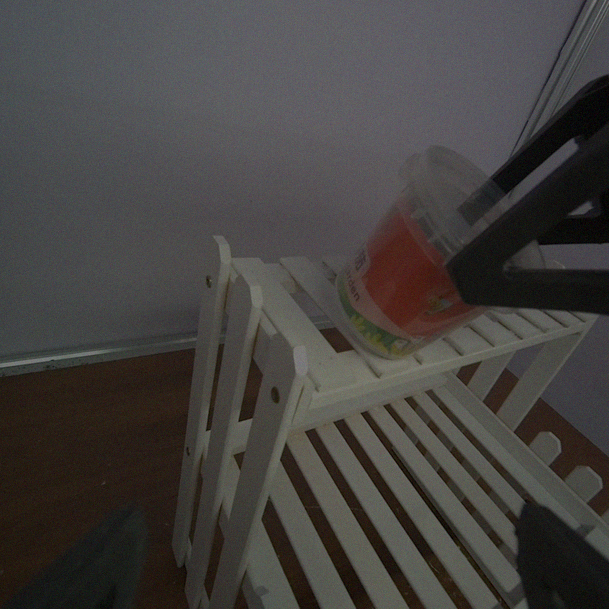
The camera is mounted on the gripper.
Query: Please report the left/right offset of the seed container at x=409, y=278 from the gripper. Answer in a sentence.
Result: The left/right gap between the gripper fingers and the seed container at x=409, y=278 measures 3.4 centimeters to the right.
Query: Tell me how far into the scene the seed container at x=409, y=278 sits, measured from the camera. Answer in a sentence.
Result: The seed container at x=409, y=278 appears at a camera distance of 14.1 centimeters.
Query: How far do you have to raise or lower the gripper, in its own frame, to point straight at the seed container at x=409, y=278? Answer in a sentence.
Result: In the tool frame, the up-or-down offset from the tool line to the seed container at x=409, y=278 is 3.1 centimeters up.
